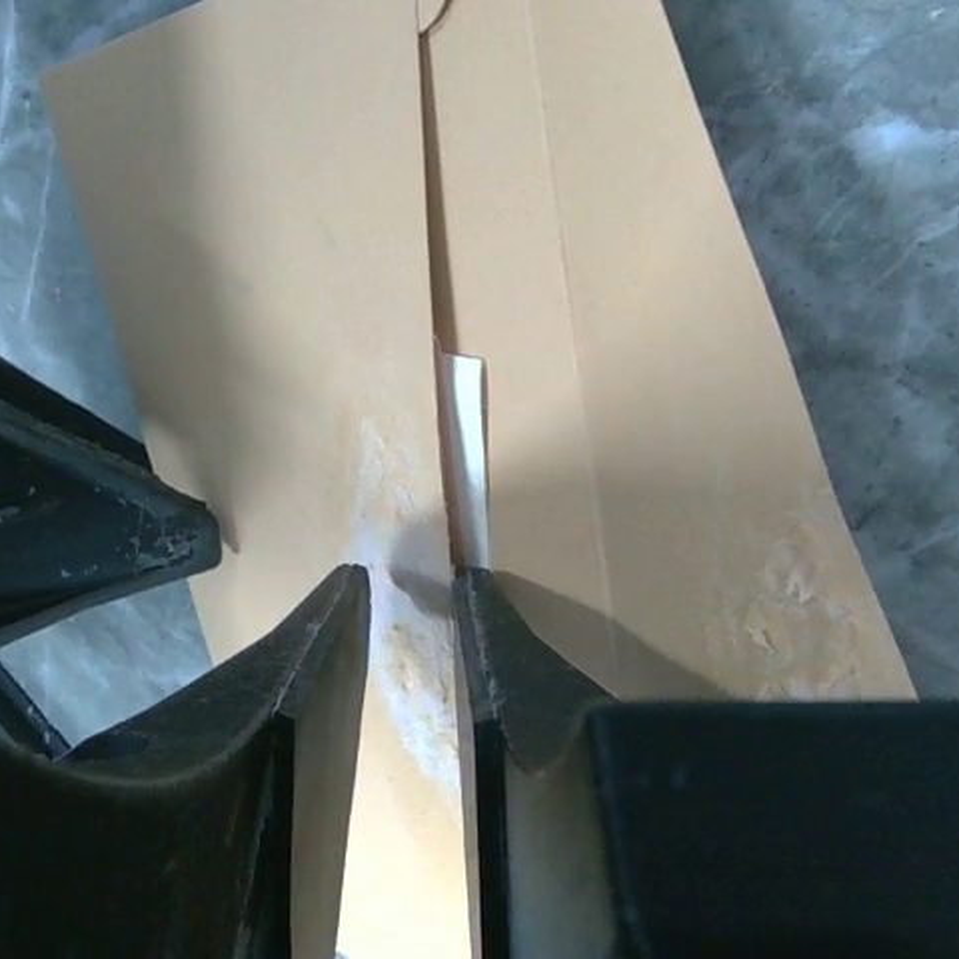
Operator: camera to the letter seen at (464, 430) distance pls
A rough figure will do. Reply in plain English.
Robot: 5 in.
